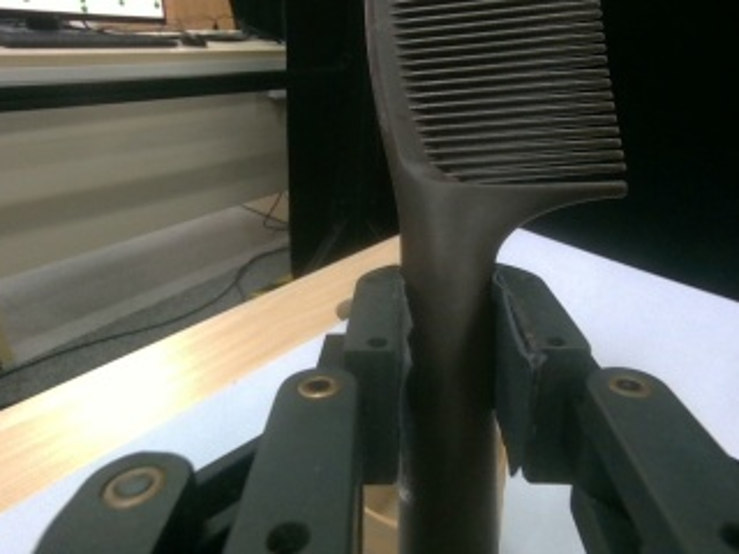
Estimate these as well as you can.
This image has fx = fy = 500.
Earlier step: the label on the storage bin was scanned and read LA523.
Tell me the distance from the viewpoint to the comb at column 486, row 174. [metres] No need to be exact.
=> Approx. 0.1 metres.
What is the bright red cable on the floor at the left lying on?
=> The cable on the floor is black, not red, and it lies on a grey floor.
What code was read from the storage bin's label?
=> LA523
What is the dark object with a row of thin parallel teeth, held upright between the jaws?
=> It is a comb.
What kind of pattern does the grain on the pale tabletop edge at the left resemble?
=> Light wood grain
